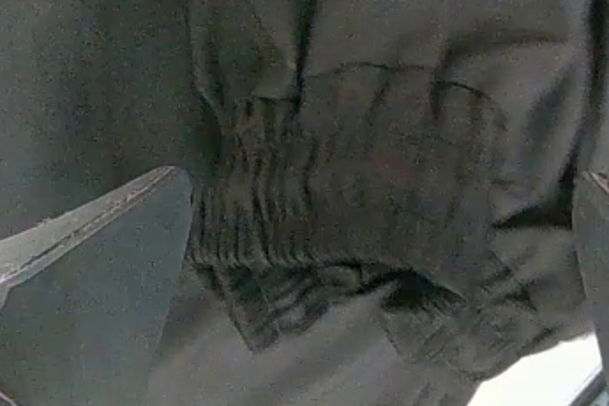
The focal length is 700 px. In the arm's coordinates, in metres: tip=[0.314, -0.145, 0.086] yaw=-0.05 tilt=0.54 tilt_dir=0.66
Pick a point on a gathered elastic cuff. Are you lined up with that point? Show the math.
Gathered elastic cuff: pixel (346, 209)
Going straight down, the gripper lands at: (305, 80)
Gap right in the image: about 0.001 m
Gap up in the image: about -0.029 m
Image right, in the arm's axes = (cos(yaw), sin(yaw)) = (cos(-0.05), sin(-0.05)) = (0.999, -0.050)
Image up, in the arm's axes = (-sin(yaw), cos(yaw)) = (0.050, 0.999)
Move = gap right * image right + gap up * image up = 0.001 * (0.999, -0.050) + (-0.029) * (0.050, 0.999) = (0.000, -0.029) m
Goal = tip + move = (0.314, -0.145) + (0.000, -0.029) = (0.314, -0.174) m
Length of the move = sqrt(0.000^2 + (-0.029)^2) = 0.029 m
Lined up (within 0.02 m)? 0.029 >= 0.02, so no
